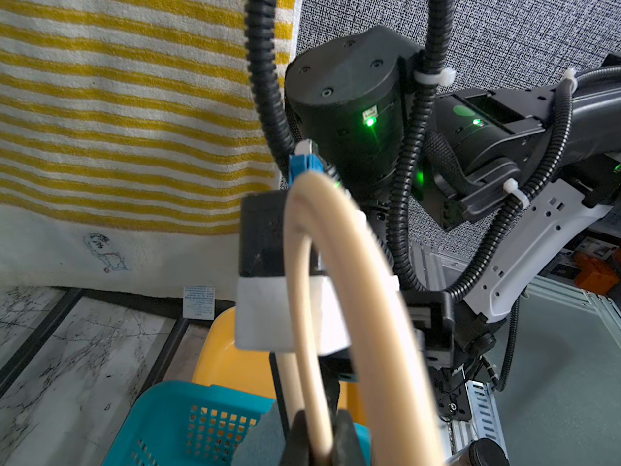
Which lies at the greater depth: the point at [583, 346] or the point at [285, 10]? Answer: the point at [583, 346]
Which lies at the greater depth: the point at [243, 164] or the point at [583, 385]? Answer: the point at [583, 385]
Which lies at the greater depth: the point at [90, 213] or the point at [472, 434]? Answer: the point at [472, 434]
Say the depth of the point at [186, 365]. Answer: 0.450 m
Estimate, in the real 3D scene, the distance from the point at [583, 385] to the point at [472, 434]. Answer: 0.302 m
Tell me how far it is between the point at [285, 10] and the point at [583, 346]. Answer: 0.854 m
